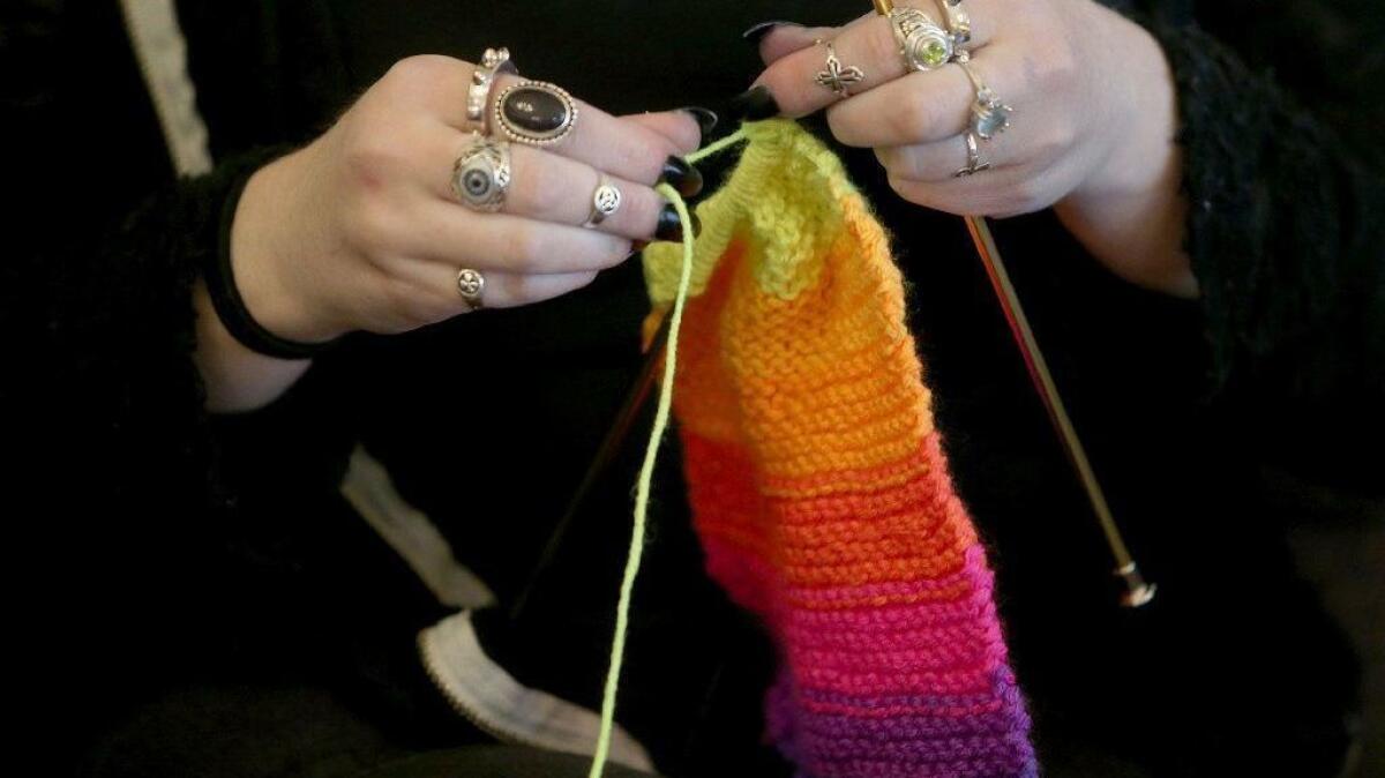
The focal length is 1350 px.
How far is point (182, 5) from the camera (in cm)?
45.7
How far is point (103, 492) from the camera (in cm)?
44.1
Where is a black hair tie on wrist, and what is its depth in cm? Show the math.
Position in the image: (237, 305)
Endpoints: (226, 196), (272, 356)
Size in pixels = sqrt((272 - 226)^2 + (356 - 196)^2) = 166 px
Real size ≈ 5.1 cm
Distance = focal length * real size / size in pixels = 1350 * 5.1 / 166 = 41.5 cm
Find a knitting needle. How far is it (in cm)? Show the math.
Position in the image: (1057, 412)
Endpoints: (971, 216), (1143, 604)
Size in pixels = sqrt((1143 - 971)^2 + (604 - 216)^2) = 424 px
Real size ≈ 13.4 cm
Distance = focal length * real size / size in pixels = 1350 * 13.4 / 424 = 42.7 cm
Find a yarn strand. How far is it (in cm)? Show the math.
Position in the image: (649, 477)
Endpoints: (593, 776), (704, 150)
Size in pixels = sqrt((704 - 593)^2 + (776 - 150)^2) = 636 px
Real size ≈ 17.0 cm
Distance = focal length * real size / size in pixels = 1350 * 17.0 / 636 = 36.1 cm
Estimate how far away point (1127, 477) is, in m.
0.50
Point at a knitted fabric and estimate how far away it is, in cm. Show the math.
Position in the image: (833, 480)
Endpoints: (750, 126), (922, 775)
Size in pixels = sqrt((922 - 750)^2 + (775 - 126)^2) = 671 px
Real size ≈ 19.8 cm
Distance = focal length * real size / size in pixels = 1350 * 19.8 / 671 = 39.8 cm
